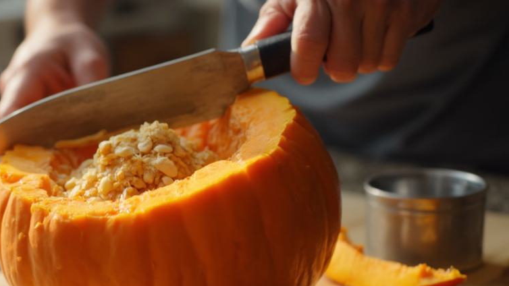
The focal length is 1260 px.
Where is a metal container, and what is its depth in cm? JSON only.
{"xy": [426, 217], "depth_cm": 91.9}
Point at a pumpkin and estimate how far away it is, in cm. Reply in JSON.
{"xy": [175, 237], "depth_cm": 75.0}
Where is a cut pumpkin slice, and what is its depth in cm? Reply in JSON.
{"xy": [387, 276], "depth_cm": 88.5}
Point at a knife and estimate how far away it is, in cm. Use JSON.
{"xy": [140, 97], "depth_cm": 86.1}
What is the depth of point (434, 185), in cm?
99.9
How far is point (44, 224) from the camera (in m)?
0.766
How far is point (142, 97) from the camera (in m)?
0.861
